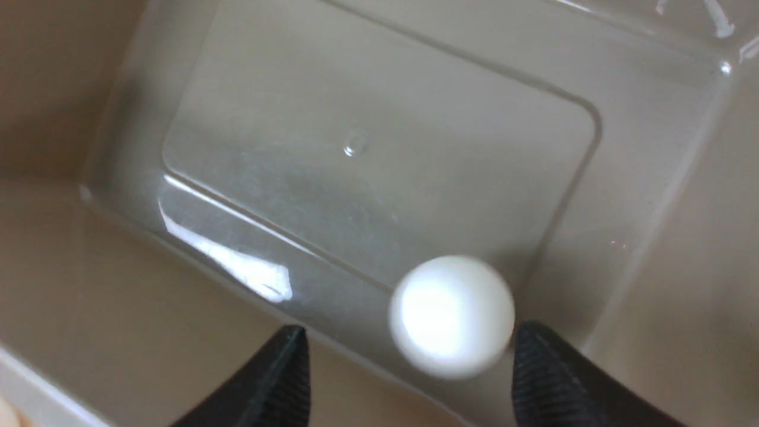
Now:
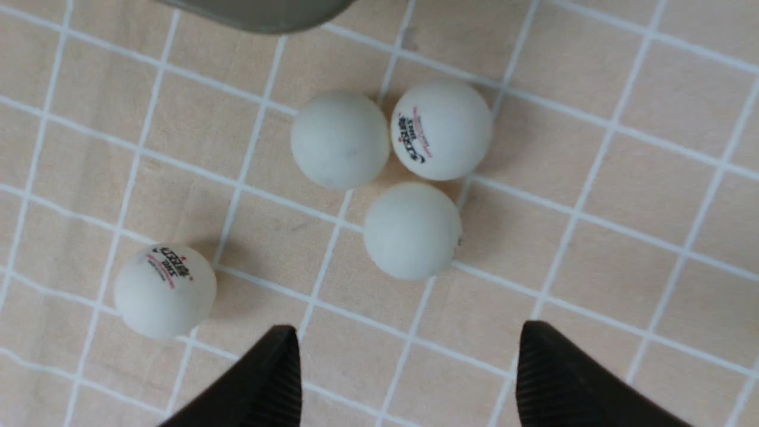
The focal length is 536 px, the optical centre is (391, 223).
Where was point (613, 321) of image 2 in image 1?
out of view
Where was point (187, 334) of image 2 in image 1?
out of view
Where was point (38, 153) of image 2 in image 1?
out of view
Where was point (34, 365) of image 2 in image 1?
out of view
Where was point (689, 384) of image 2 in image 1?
out of view
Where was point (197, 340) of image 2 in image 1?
out of view
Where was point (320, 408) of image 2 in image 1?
out of view
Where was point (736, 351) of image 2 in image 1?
out of view
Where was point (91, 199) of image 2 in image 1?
out of view
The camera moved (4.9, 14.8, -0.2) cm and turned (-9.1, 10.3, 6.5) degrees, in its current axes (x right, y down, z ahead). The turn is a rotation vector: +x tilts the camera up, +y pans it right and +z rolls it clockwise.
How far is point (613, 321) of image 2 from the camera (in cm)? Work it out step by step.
Same point in image 1: out of view, so can't triangulate
Depth ~ 23.7 cm
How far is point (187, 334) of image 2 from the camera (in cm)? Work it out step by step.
Same point in image 1: out of view, so can't triangulate
Depth ~ 25.6 cm
